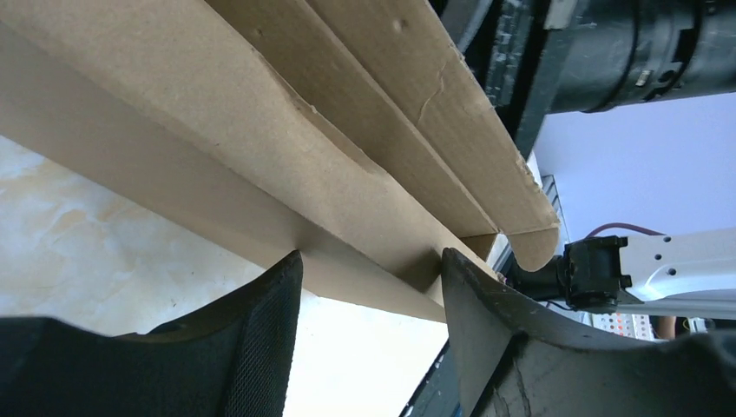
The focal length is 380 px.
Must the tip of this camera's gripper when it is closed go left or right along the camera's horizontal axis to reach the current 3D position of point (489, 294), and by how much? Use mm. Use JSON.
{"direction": "right", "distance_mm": 30}

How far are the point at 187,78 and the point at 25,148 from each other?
128 millimetres

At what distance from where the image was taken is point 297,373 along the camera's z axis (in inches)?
9.76

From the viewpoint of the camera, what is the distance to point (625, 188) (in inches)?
27.53

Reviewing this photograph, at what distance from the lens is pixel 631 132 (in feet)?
2.14

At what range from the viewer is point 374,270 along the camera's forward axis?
13.5cm

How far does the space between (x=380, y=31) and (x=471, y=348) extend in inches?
3.73

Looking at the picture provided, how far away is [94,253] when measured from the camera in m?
0.17

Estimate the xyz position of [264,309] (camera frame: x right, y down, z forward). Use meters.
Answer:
(-0.027, 0.025, 0.092)

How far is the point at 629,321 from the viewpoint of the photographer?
917mm

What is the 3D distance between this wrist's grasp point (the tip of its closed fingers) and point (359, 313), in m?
0.16

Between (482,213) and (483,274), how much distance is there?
0.239 feet

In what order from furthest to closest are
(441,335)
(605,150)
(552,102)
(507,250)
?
1. (605,150)
2. (507,250)
3. (441,335)
4. (552,102)

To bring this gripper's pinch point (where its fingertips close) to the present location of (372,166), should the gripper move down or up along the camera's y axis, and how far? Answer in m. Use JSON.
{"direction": "up", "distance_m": 0.033}

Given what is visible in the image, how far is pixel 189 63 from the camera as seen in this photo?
0.277 ft

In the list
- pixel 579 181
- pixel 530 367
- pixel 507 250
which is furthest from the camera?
pixel 579 181

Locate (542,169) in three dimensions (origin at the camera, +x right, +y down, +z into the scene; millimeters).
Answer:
(345, -79, 768)

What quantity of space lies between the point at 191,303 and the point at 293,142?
143 mm

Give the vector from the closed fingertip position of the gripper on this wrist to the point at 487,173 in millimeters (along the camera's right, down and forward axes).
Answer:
(47, -34, 7)

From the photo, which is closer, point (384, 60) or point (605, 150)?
point (384, 60)

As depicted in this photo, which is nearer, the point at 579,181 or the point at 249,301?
the point at 249,301

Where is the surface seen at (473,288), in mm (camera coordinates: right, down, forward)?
(27, 22, 102)

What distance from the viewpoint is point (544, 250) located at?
0.606 feet

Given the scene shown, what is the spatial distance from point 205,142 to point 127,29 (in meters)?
0.03

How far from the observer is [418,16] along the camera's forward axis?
104 mm

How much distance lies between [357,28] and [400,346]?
0.931 feet

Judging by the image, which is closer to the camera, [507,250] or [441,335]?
[441,335]
